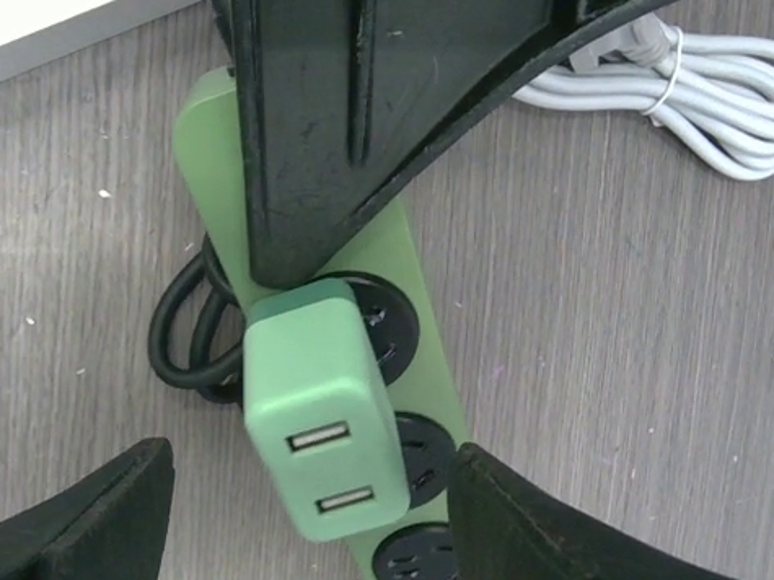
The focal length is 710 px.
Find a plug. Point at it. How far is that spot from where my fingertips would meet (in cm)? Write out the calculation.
Where the fingertips would meet: pixel (304, 456), depth ≈ 14.9 cm
Plug: pixel (320, 414), depth ≈ 13.5 cm
Ahead = object depth − fingertip depth = 13.5 − 14.9 = -1.4 cm
Right of the fingertips ≈ 0.3 cm
Down from the fingertips ≈ -1.0 cm
Distance = √(ahead² + right² + down²) = √((-1.4)² + 0.3² + (-1.0)²) = 1.7 cm
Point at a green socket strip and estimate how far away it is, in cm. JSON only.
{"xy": [377, 254], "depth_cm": 16.8}
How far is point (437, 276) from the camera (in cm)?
28.2
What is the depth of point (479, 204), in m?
0.284
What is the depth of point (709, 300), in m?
0.330
